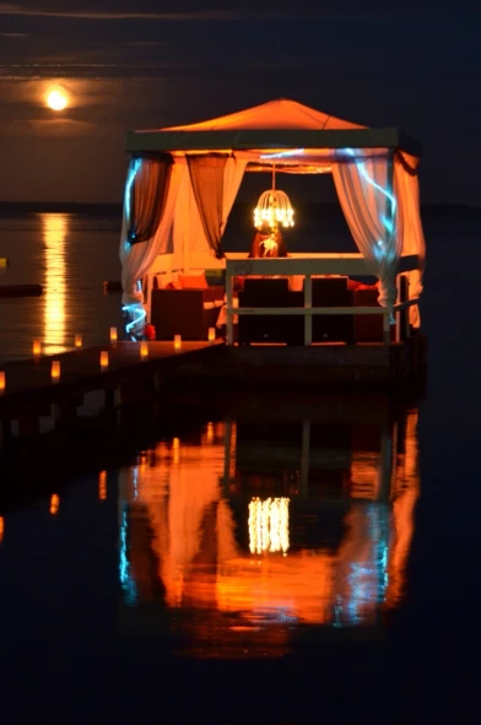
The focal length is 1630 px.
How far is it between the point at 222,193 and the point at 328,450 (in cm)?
619

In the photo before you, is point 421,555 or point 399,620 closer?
point 399,620

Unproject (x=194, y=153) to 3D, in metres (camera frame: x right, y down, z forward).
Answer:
(-0.52, -2.34, 18.25)

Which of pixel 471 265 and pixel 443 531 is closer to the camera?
pixel 443 531

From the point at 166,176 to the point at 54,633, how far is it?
10.9 metres

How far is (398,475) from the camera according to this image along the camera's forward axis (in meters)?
12.8

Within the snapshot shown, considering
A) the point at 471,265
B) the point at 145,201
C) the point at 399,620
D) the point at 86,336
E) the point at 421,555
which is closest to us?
the point at 399,620

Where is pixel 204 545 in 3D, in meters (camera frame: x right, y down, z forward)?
(-0.22, 1.09, 9.72)

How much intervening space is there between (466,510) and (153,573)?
10.4 feet

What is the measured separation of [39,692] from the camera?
22.5ft

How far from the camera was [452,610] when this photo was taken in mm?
8390

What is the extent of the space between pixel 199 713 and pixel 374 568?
2.74 meters

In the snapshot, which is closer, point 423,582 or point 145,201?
point 423,582

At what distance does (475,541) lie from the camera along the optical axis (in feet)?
33.7

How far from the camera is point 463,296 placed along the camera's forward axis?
132 feet

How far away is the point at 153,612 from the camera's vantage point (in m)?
8.07

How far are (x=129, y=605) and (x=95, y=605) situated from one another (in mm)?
189

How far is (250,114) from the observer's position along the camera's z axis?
17.9 metres

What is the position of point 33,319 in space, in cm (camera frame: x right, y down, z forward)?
(-387, -80, 3039)

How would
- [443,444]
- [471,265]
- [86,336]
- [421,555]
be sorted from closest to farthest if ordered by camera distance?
[421,555], [443,444], [86,336], [471,265]

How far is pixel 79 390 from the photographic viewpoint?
1411cm

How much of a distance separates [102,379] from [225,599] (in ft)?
21.6

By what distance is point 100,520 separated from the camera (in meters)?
10.6
